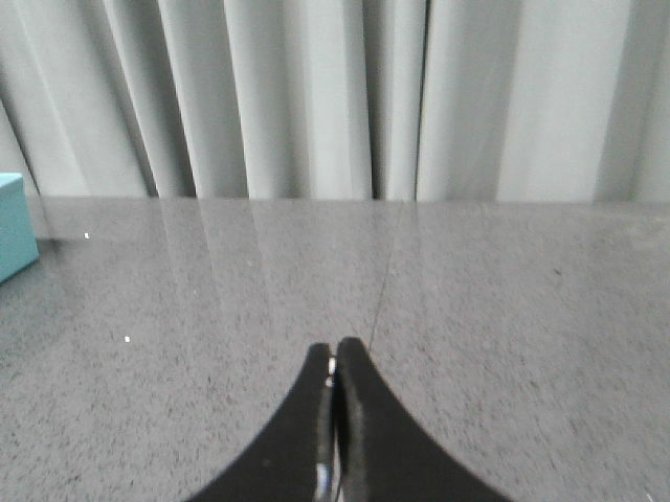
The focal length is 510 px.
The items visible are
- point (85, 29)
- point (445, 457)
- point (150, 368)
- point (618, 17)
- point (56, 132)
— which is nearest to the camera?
point (445, 457)

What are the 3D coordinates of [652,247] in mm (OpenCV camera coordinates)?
(335, 9, 543)

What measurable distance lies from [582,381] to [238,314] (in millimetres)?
290

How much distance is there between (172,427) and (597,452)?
0.274 metres

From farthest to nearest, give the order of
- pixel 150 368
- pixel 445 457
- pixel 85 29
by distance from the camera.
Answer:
pixel 85 29, pixel 150 368, pixel 445 457

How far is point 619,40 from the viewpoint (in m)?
0.575

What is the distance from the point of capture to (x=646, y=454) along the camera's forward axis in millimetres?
310

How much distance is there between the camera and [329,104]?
0.690 metres

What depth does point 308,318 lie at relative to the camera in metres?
0.467

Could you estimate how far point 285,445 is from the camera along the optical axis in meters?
0.074

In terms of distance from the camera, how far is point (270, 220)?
2.222 feet

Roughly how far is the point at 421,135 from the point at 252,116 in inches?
9.30

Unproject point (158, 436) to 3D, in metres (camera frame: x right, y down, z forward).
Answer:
(-0.117, 0.133, 0.350)

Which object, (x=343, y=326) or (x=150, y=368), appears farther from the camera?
(x=343, y=326)

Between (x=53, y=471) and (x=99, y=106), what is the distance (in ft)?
1.869

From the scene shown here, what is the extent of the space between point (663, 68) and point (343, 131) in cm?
38.5

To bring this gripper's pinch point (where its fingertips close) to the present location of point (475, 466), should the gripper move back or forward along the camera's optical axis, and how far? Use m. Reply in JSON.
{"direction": "forward", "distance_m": 0.194}

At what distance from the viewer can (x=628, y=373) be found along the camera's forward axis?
0.375 m

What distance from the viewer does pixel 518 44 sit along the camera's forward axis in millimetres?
625

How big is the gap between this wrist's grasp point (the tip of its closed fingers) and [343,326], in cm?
33.8

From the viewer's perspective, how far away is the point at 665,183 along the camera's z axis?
65.4cm

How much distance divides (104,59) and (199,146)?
176 millimetres

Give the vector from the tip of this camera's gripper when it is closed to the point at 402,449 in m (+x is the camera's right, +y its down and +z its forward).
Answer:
(0.007, -0.003, -0.045)

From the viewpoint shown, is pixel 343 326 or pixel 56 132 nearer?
pixel 343 326

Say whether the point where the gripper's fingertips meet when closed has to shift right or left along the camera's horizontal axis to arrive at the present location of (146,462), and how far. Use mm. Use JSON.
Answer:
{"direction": "left", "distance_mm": 121}

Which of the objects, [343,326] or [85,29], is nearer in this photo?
[343,326]

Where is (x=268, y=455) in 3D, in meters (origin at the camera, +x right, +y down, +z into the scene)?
(-0.009, 0.030, 0.071)
